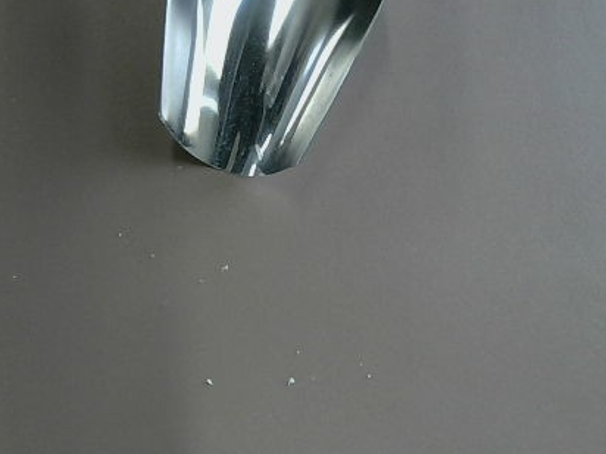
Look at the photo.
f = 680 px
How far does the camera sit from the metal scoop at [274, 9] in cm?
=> 31 cm
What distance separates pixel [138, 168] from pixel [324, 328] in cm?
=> 12 cm
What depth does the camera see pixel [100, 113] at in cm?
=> 33 cm
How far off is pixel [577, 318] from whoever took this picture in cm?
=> 34 cm
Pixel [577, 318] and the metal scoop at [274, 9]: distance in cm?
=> 21 cm
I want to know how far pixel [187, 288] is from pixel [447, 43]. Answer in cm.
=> 18 cm
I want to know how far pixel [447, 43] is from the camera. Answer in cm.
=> 34 cm
